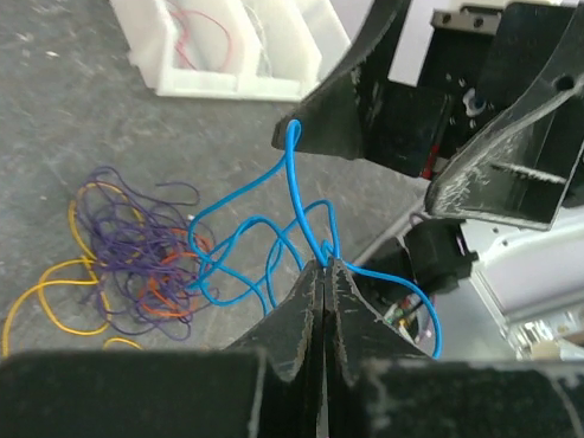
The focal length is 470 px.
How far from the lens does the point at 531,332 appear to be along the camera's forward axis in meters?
0.86

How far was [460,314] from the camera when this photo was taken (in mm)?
766

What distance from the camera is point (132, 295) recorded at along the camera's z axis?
0.41 meters

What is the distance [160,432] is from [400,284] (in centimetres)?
57.9

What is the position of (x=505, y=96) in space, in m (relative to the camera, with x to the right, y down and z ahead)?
(0.106, -0.061, 0.221)

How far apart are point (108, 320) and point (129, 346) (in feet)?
0.09

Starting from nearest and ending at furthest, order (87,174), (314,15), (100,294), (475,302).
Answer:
(100,294) → (87,174) → (314,15) → (475,302)

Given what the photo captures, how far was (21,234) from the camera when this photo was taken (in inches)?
14.67

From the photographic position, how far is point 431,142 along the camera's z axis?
249 mm

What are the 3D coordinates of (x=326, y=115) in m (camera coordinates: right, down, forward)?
(0.018, -0.054, 0.239)

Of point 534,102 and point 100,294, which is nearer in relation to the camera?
point 534,102

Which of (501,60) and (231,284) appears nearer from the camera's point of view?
(501,60)

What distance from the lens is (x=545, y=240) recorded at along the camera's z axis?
50.8 centimetres

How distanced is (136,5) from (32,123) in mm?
171

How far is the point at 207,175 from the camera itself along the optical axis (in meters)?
0.52

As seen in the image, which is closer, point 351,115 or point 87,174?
point 351,115

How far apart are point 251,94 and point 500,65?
0.40 meters

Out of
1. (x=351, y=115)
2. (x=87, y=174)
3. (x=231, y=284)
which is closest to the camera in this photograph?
(x=351, y=115)

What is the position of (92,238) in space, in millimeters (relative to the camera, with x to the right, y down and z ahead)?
(-168, 16, 407)

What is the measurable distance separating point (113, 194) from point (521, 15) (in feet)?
1.19

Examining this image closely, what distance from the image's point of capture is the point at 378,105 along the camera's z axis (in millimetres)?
267

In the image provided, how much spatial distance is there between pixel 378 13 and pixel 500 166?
0.409 feet

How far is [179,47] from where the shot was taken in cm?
57.2
